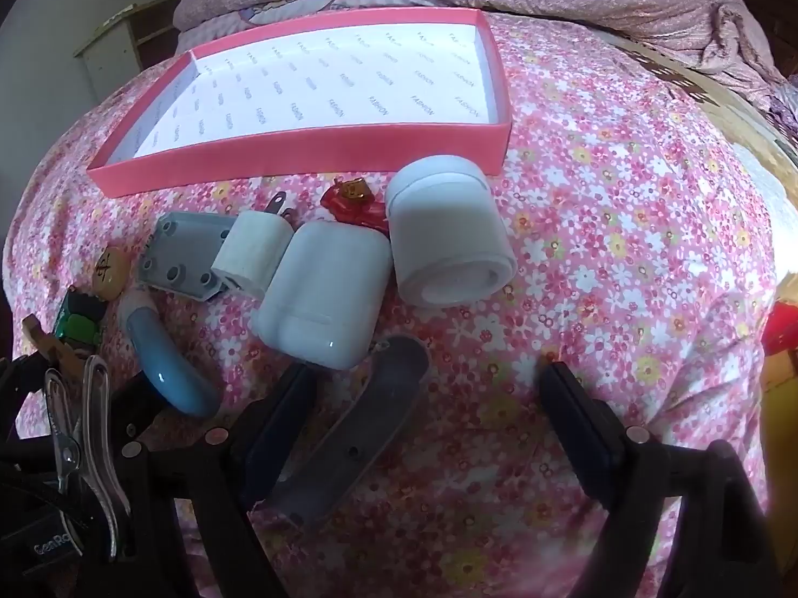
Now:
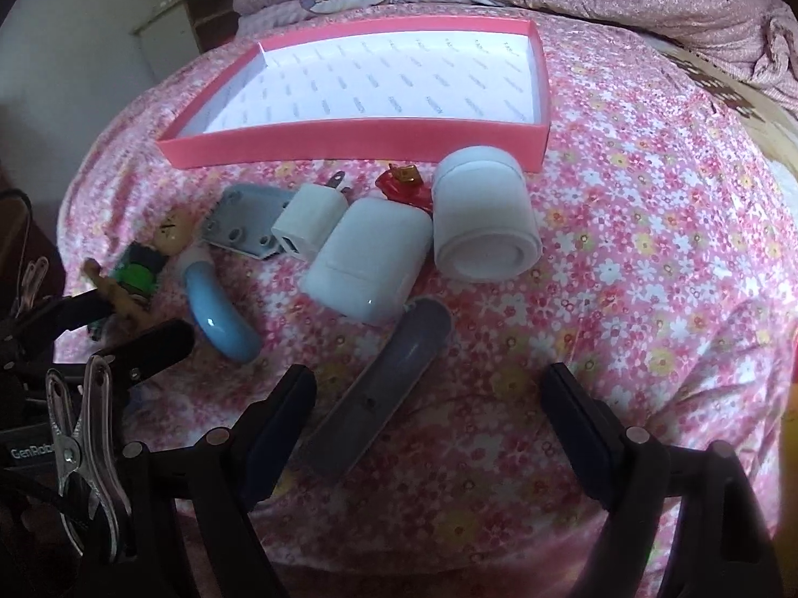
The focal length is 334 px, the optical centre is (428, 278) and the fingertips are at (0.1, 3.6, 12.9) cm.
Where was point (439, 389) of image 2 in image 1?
[424, 430]
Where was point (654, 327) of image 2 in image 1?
[636, 336]
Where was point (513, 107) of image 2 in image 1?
[465, 104]
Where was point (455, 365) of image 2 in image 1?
[436, 401]
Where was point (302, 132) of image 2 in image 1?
[239, 148]
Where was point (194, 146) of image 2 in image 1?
[126, 171]
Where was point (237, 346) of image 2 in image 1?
[195, 402]
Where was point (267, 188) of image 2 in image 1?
[203, 215]
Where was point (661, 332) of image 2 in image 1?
[643, 339]
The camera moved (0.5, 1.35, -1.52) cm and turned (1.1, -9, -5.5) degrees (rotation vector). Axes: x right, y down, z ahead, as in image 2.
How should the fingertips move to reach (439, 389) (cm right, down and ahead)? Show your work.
In image 1: (424, 430)
Lens distortion: too large to triangulate
Depth by eye ≈ 12.4 cm
Right of the camera ≈ 0.4 cm
Down from the camera ≈ 4.3 cm
Offset = (right, down, depth) - fingertips = (0.4, 4.3, 12.4) - (0.1, 3.6, 12.9) = (0.3, 0.7, -0.5) cm
Would the fingertips close on that exact spot? yes
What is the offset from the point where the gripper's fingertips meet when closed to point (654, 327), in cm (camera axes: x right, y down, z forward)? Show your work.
In image 1: (636, 336)
Lens distortion: too large to triangulate
Depth by eye ≈ 12.0 cm
Right of the camera ≈ 9.9 cm
Down from the camera ≈ 2.1 cm
Offset = (right, down, depth) - fingertips = (9.9, 2.1, 12.0) - (0.1, 3.6, 12.9) = (9.8, -1.5, -0.9) cm
Would the fingertips close on that exact spot? no
